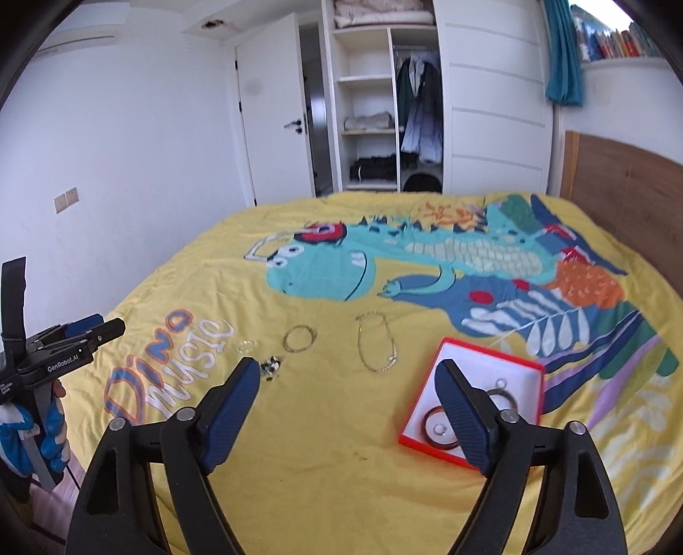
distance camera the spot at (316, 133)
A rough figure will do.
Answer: Close to 180 cm.
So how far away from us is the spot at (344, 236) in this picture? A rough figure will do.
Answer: It's 90 cm away.
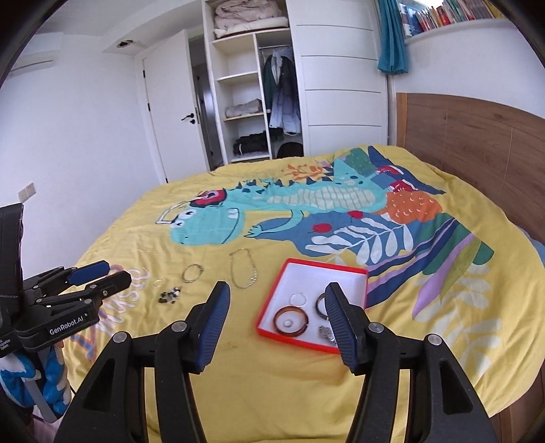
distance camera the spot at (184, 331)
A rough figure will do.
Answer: Close to 8 cm.
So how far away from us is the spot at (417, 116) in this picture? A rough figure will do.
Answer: It's 96 cm away.
